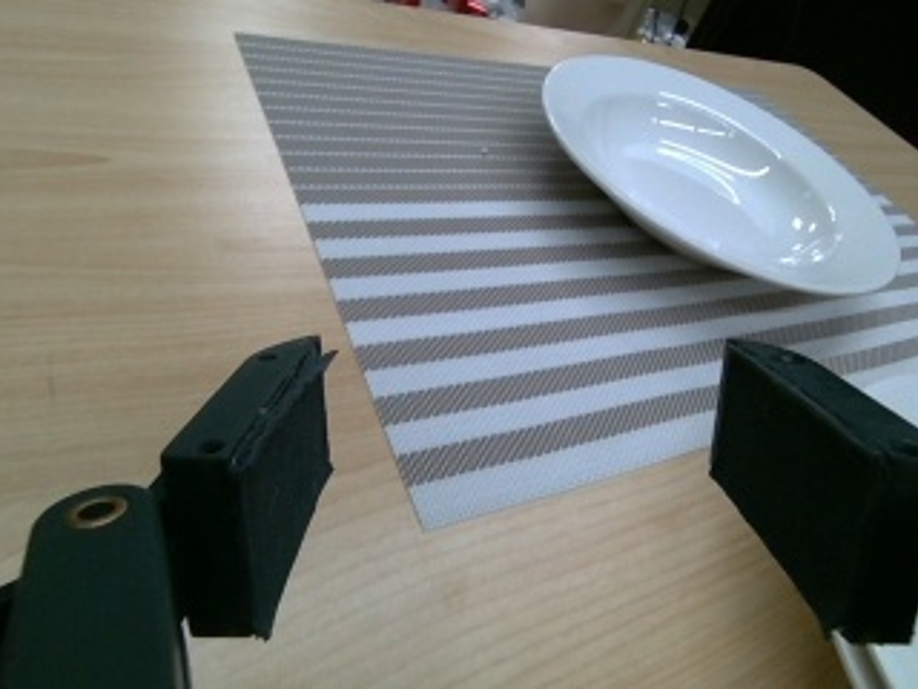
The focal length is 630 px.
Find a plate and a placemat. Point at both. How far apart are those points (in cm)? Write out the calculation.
Plate: pixel (732, 188), depth ≈ 38.6 cm
Placemat: pixel (537, 322), depth ≈ 25.8 cm
Gap in the image plane ≈ 16.2 cm
Depth gap = 38.6 − 25.8 = 12.8 cm
Distance = √(gap in the image plane² + depth gap²) = √(16.2² + 12.8²) = 20.6 cm
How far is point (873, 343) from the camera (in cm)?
33.0
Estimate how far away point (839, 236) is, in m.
0.34
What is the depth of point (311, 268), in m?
0.24
